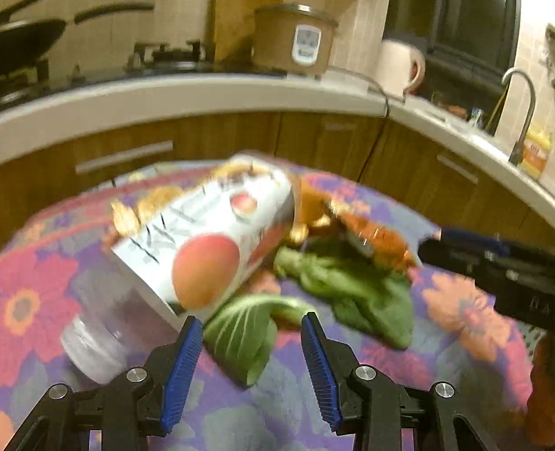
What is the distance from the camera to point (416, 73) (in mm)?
806

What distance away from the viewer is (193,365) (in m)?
0.095

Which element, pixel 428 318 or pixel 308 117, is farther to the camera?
pixel 308 117

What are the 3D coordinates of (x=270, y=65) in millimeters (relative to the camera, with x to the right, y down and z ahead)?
(-12, -495, 746)

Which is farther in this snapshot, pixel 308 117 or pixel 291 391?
pixel 308 117

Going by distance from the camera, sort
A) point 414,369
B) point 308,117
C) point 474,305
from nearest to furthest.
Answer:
point 414,369 → point 474,305 → point 308,117

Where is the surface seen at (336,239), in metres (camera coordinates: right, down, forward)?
(0.052, 0.012, 0.240)

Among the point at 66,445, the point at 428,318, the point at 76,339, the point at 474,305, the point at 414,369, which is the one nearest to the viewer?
the point at 66,445

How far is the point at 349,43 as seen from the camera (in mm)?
1044

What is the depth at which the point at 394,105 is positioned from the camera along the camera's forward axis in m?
0.725

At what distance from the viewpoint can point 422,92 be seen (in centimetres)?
114.4

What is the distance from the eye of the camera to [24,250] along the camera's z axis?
0.182 meters

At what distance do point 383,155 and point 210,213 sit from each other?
0.806 meters

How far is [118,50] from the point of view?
0.623 metres

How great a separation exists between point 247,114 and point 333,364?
432mm

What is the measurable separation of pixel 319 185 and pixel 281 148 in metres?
0.224

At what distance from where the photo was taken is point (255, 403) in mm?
134

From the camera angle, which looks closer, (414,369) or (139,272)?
(139,272)

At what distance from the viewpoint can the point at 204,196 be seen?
16.0 centimetres

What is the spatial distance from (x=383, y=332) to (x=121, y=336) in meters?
0.185

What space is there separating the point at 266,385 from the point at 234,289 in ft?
0.209

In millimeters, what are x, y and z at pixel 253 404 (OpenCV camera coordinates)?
(-12, 102, 133)

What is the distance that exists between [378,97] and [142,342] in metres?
0.818
